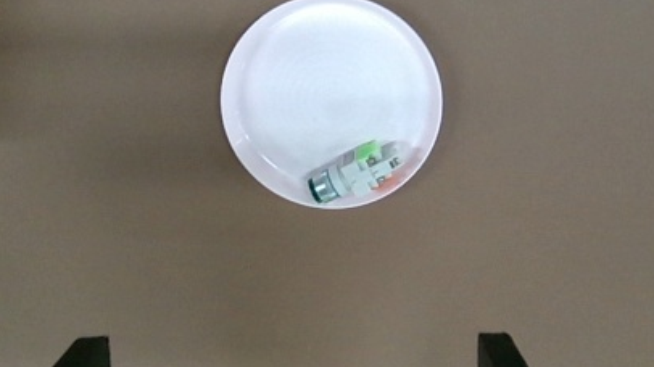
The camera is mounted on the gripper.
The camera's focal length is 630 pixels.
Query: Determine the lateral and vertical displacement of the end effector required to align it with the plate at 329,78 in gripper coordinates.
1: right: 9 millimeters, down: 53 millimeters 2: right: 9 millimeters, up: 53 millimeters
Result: 2
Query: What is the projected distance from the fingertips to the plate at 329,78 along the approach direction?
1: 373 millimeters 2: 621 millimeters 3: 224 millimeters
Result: 1
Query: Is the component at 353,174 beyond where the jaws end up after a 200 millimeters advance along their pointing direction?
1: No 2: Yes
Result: 2
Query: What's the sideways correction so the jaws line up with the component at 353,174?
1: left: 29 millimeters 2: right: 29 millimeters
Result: 2
